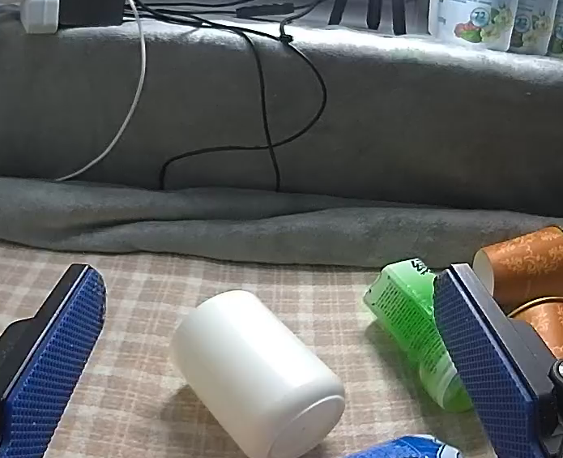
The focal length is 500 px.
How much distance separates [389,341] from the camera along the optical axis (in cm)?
39.3

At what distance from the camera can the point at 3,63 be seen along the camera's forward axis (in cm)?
41.0

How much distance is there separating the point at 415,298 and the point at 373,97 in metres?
0.190

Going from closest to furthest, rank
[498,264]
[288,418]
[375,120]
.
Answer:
[288,418]
[498,264]
[375,120]

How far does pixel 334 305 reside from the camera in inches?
16.81

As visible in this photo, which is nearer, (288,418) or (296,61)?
(288,418)

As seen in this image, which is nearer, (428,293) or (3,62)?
(428,293)

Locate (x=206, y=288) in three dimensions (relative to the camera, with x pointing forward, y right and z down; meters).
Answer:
(0.429, -0.064, 0.053)

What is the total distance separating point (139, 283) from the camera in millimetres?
423

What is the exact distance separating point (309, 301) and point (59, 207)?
0.242m

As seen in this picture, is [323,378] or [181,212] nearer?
[323,378]

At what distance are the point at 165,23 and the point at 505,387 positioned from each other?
431 mm

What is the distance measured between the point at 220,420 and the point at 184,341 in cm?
5.4

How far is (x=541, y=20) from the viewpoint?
1.699ft

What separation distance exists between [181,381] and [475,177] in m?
0.341

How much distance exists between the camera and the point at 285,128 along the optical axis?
1.472ft

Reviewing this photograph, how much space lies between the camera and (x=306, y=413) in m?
0.259

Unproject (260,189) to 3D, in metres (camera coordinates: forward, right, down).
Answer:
(0.479, -0.020, -0.038)

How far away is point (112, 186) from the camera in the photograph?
0.470 metres

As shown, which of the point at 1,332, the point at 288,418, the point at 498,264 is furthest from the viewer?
the point at 498,264

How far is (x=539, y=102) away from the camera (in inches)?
17.32

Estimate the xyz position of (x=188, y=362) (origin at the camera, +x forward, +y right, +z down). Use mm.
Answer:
(300, -57, 84)

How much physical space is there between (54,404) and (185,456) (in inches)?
8.84
